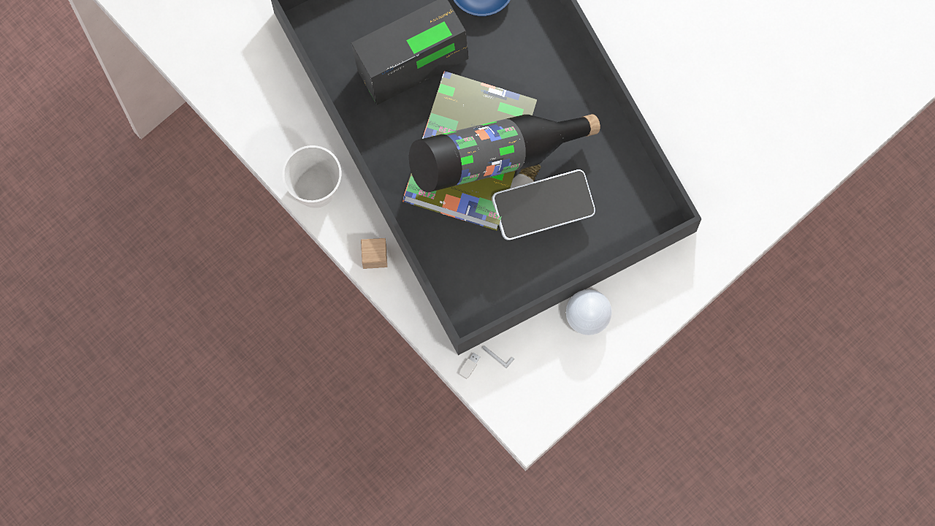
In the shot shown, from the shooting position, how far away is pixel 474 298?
10.716 ft

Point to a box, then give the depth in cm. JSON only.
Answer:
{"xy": [410, 50], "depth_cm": 324.7}

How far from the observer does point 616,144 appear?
3322 millimetres

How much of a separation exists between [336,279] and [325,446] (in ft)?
1.053

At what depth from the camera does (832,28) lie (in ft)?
11.051

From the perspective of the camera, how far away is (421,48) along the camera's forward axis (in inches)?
127.85

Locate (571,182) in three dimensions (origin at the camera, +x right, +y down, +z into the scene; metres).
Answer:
(0.153, -0.118, 3.253)

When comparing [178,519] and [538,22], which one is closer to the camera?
[538,22]

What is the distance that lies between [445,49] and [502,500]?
1.137 meters

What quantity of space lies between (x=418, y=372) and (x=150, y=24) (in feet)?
3.479

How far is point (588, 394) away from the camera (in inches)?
127.38

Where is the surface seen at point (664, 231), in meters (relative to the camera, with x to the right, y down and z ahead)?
(0.292, -0.047, 3.290)

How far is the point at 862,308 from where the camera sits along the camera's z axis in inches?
165.56

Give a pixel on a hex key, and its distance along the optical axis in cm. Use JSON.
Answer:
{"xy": [497, 358], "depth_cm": 324.3}

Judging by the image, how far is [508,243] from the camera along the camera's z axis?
3.286 meters

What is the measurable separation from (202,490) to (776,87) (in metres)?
1.413

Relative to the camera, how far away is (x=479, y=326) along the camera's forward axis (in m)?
3.256

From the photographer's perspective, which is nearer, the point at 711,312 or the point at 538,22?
the point at 538,22

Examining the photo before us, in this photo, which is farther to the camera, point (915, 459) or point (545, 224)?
point (915, 459)
